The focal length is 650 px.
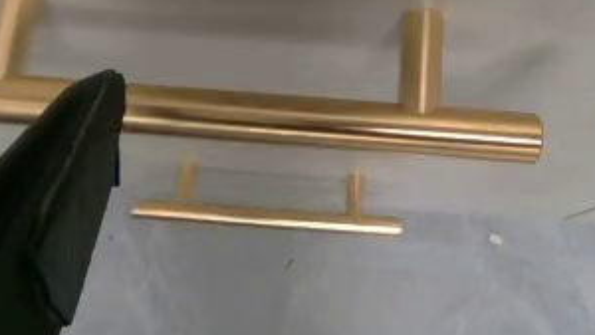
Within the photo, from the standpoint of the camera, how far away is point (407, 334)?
1.758 feet

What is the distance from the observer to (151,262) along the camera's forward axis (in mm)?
549

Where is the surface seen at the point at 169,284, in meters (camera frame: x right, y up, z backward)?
(-0.103, -0.094, -0.546)

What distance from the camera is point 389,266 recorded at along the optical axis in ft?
1.786

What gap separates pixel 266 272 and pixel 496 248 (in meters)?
0.192

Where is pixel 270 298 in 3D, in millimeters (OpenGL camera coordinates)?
(-21, -105, -542)

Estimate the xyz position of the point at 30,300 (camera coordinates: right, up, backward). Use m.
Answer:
(-0.039, -0.019, -0.100)

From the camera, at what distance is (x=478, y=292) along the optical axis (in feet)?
1.772

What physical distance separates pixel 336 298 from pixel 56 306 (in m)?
0.448

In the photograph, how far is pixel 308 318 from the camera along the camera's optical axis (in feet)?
1.770

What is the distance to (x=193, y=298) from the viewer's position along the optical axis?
0.544m

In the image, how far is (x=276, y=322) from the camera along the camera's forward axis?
540 mm

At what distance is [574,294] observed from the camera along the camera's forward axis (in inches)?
21.26

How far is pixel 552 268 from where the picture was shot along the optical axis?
21.39 inches
